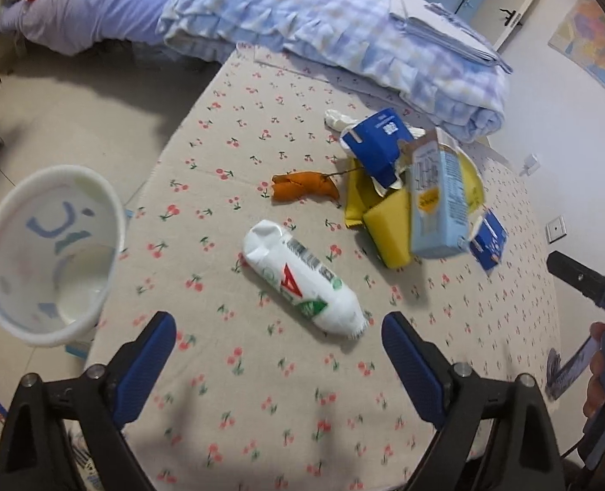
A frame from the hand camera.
[request] What is the true 3D distance from the crumpled white bottle at (x=304, y=280) to the desk at (x=271, y=403)? Answer in a sentence.
[reply] As the crow flies, the crumpled white bottle at (x=304, y=280) to the desk at (x=271, y=403) is 9.7cm.
[request] Camera-to-point at (x=294, y=405) range? Answer in a sentence.
[reply] The picture puts the point at (x=294, y=405) at a depth of 17.7cm.
[request] Along the viewing direction, how far away is the orange scrap at (x=304, y=186)? Answer in a sentence.
[reply] The estimated depth of the orange scrap at (x=304, y=186) from the camera is 25.3cm.
[request] Need the farther of the white bin at (x=52, y=255) and the crumpled white bottle at (x=304, y=280) from the camera. Answer in a sentence.
[reply] Comparing how far the white bin at (x=52, y=255) and the crumpled white bottle at (x=304, y=280) are from the camera, the farther is the white bin.
[request] How far is the yellow sponge at (x=389, y=229) to the orange scrap at (x=304, y=186)? Answer in a sentence.
[reply] The yellow sponge at (x=389, y=229) and the orange scrap at (x=304, y=186) sit about 8.9cm from each other.
[request] I want to know how far the point at (x=184, y=391) is from the camera. Answer in a sentence.
[reply] In this image, the depth of the point at (x=184, y=391) is roughly 15.6cm.
[request] State how much farther from the camera the yellow sponge at (x=389, y=229) is than the desk at (x=271, y=403). Answer in a sentence.
[reply] Depth-wise, the yellow sponge at (x=389, y=229) exceeds the desk at (x=271, y=403) by 5.8cm.
[request] In the actual world, the point at (x=84, y=128) is how far from the point at (x=228, y=60)? Answer in a sentence.
[reply] A straight line from the point at (x=84, y=128) to the point at (x=228, y=60) would be 55.0cm long.
